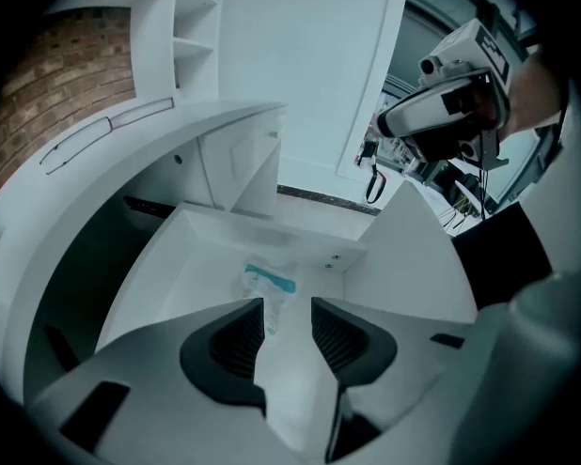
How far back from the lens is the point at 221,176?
199 mm
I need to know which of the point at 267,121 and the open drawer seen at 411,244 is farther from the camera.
The point at 267,121
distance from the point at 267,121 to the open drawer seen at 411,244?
424 mm
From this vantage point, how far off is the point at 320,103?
701 mm
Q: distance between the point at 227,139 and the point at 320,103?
896 mm
